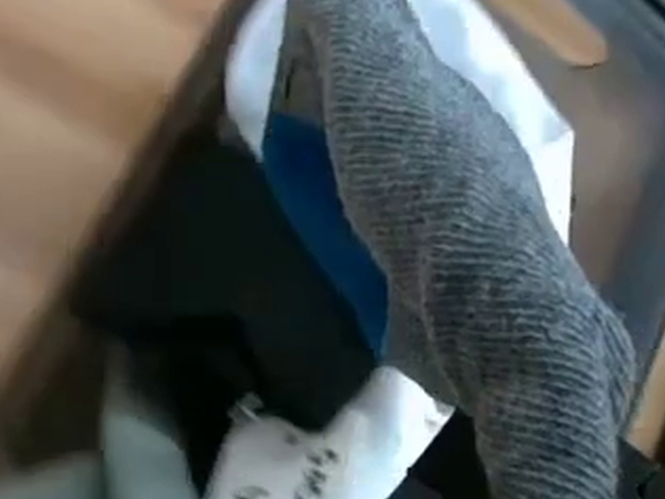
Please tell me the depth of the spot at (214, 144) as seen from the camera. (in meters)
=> 0.189 meters
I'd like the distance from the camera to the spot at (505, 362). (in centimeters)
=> 7.2 centimeters
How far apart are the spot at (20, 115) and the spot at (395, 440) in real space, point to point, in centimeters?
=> 13.1 centimeters
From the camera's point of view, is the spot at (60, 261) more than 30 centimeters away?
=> No
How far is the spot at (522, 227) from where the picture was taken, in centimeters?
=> 7.8 centimeters
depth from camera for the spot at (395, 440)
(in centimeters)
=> 15.4 centimeters
